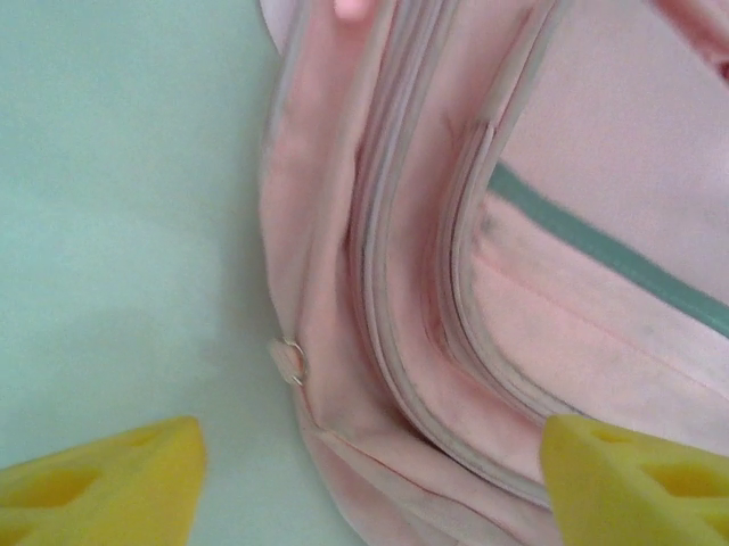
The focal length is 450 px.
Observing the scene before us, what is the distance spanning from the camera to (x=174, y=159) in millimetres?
161

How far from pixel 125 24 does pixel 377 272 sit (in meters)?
0.129

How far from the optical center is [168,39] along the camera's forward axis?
16.6 centimetres

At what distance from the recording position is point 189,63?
16.9 cm

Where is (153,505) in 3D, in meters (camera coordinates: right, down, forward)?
(-0.036, 0.040, 0.075)

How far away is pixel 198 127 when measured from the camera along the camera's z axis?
0.167 m

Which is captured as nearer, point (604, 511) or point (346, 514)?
point (604, 511)

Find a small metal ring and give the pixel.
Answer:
(294, 362)

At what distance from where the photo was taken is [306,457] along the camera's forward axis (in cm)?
16.9

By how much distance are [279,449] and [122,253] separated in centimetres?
8.9

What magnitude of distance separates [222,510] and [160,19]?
17.8cm

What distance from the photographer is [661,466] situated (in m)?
0.071

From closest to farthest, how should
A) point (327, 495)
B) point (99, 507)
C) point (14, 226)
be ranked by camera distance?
point (99, 507) → point (14, 226) → point (327, 495)

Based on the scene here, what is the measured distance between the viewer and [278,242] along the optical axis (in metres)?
0.140

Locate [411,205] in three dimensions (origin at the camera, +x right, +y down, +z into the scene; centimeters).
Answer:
(1.5, -2.1, 14.0)

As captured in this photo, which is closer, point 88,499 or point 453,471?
point 88,499

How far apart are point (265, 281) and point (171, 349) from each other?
1.63 inches

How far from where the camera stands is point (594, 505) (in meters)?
0.075
